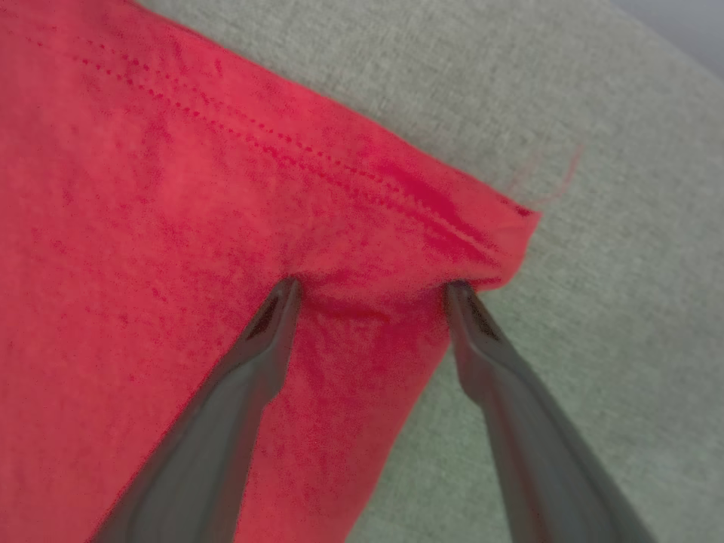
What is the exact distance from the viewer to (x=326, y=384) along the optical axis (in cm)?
11.0

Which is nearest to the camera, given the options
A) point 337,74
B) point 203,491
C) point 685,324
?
point 203,491

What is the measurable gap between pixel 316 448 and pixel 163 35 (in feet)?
0.410

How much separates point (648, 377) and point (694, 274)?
0.039 m

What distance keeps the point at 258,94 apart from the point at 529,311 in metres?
0.104

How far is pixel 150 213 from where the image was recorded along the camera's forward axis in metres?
0.104

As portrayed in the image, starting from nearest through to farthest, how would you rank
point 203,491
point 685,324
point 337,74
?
point 203,491, point 337,74, point 685,324

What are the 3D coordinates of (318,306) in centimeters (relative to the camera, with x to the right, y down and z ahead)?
(-1.3, 1.0, 10.8)

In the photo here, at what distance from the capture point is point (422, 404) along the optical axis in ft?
0.377

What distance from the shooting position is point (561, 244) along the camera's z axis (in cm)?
11.5

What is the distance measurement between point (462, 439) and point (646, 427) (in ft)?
0.229

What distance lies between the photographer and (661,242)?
0.392 feet

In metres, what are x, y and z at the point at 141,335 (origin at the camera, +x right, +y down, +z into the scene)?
(-0.063, 0.018, 0.105)

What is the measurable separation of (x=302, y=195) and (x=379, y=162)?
0.080 feet

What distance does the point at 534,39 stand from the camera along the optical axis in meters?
0.111

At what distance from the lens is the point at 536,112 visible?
113mm

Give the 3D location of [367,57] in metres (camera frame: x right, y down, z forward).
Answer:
(0.002, -0.060, 0.102)

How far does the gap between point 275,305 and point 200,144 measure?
0.169 ft

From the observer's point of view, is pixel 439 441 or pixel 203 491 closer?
pixel 203 491

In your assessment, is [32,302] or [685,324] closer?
[32,302]

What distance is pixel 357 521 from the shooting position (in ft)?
0.380

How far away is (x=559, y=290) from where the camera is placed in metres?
0.116
